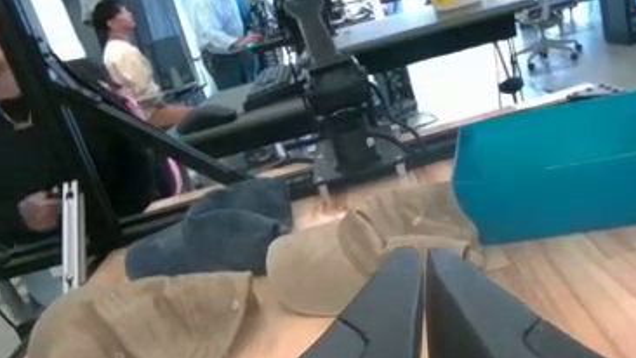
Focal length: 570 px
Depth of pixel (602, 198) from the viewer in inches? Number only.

18.0

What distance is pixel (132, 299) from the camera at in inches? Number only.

19.5

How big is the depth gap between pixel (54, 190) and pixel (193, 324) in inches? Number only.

15.6

